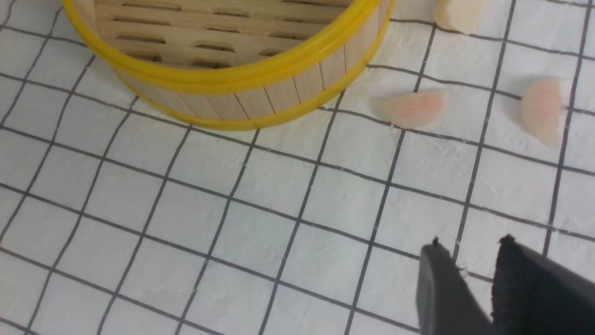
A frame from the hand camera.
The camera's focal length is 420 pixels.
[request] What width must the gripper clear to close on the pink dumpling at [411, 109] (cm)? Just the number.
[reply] 2.3
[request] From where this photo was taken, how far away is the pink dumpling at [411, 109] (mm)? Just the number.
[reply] 270
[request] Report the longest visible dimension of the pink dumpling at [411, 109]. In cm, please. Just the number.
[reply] 3.8
